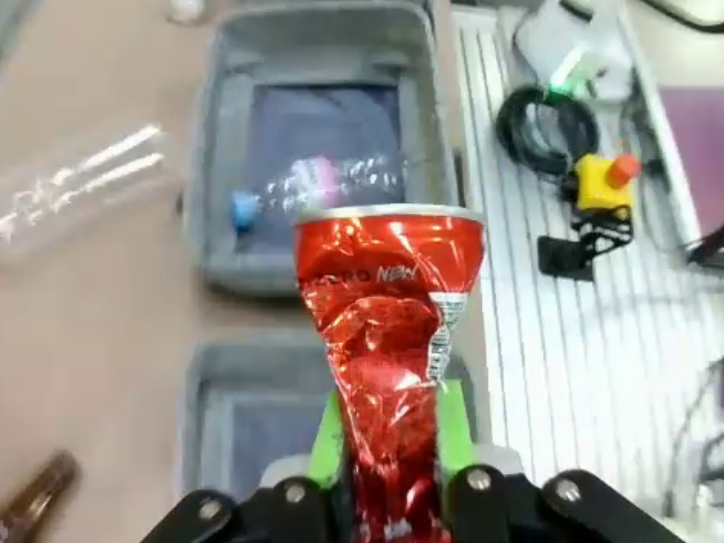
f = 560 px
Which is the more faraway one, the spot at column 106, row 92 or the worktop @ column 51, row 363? the spot at column 106, row 92
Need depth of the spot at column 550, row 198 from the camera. 76.1cm
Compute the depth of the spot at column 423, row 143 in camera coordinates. 54.9cm
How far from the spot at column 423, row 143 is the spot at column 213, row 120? 21.2cm
